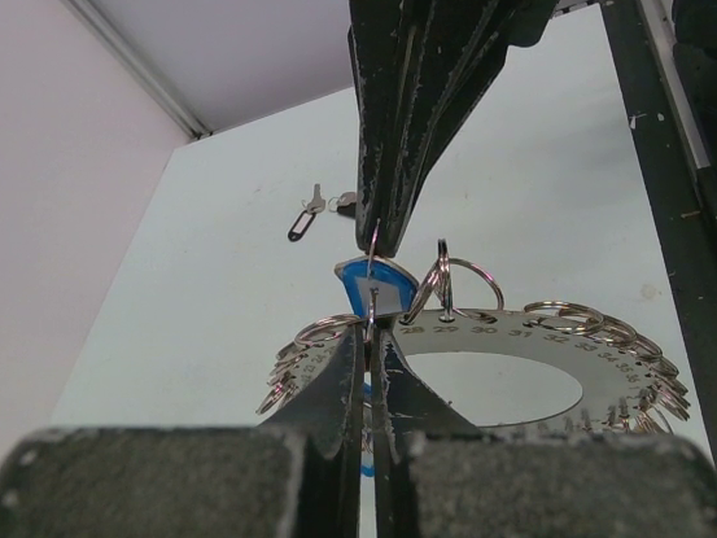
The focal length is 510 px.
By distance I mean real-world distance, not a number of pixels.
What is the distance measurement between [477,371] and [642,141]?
27.2 cm

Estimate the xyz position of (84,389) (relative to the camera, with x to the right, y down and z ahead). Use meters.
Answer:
(-0.337, 0.149, 0.628)

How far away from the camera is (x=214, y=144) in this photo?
834 mm

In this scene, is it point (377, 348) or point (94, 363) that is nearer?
point (377, 348)

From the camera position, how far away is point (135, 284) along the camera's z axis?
0.708 m

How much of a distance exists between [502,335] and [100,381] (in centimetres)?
60.7

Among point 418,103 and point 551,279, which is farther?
point 551,279

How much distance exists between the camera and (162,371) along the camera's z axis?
58.3 centimetres

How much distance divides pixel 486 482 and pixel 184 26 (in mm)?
889

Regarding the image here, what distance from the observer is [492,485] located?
0.105 feet

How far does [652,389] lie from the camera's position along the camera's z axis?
0.159 meters

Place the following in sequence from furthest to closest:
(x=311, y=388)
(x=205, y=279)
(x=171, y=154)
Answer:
(x=171, y=154)
(x=205, y=279)
(x=311, y=388)

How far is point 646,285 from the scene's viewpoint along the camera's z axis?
0.384 m

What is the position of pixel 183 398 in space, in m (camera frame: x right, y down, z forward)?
(-0.187, 0.139, 0.543)

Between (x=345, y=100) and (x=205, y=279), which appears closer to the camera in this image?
(x=205, y=279)

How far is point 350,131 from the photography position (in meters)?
0.682

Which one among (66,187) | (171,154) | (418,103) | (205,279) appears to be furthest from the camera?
(171,154)

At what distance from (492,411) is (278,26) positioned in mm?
643

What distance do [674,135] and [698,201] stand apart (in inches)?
3.27

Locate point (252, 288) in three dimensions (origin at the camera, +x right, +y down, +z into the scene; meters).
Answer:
(-0.123, 0.023, 0.593)

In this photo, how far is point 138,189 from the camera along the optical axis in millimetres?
813

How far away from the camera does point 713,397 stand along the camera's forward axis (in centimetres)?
32.2

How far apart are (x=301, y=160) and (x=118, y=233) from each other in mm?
306
